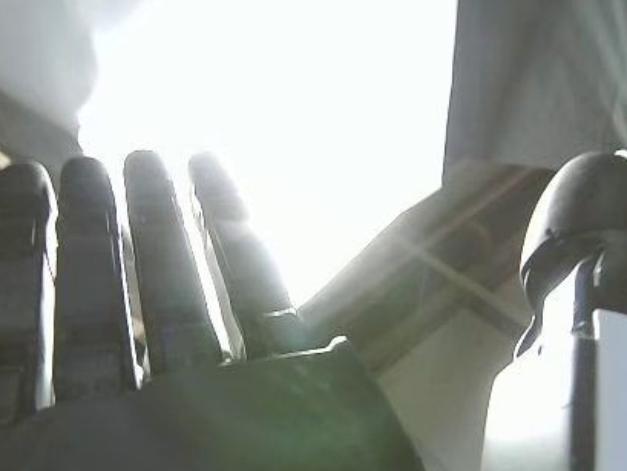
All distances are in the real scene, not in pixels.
Pixel (518,60) lies at a distance from pixel (509,94) of about 0.07 m.
Seen from the camera, pixel (626,72) lies at a depth of 0.99 m.
The image puts pixel (546,28) at a depth of 1.03 m.
